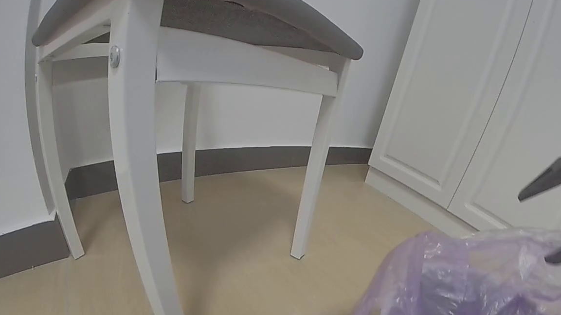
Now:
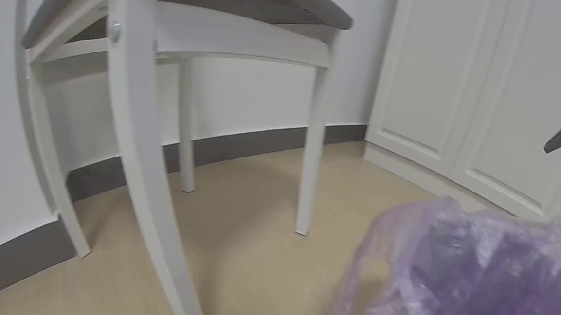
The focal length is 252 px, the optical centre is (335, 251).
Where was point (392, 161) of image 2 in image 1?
[393, 187]
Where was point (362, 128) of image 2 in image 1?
[366, 151]
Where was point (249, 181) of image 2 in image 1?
[249, 197]
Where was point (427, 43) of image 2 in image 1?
[437, 74]
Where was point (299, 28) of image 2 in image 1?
[310, 53]
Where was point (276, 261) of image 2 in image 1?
[268, 284]
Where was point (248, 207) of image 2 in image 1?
[246, 224]
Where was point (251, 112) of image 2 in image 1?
[257, 128]
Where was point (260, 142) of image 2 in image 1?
[263, 158]
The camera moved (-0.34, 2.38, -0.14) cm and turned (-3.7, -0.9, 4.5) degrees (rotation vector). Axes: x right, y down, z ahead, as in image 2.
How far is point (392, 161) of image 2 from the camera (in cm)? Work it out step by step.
Same point in image 1: (393, 187)
Lens distortion: small
Corrected for the turn = (393, 187) rotated by (3.7, 0.9, -4.5) degrees = (392, 164)
Shift in y = 164 - 161 = 3 px, too small to triangulate
Depth ~ 98.6 cm
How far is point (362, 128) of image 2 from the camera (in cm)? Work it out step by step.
Same point in image 1: (366, 151)
Lens distortion: too large to triangulate
Depth ~ 126.6 cm
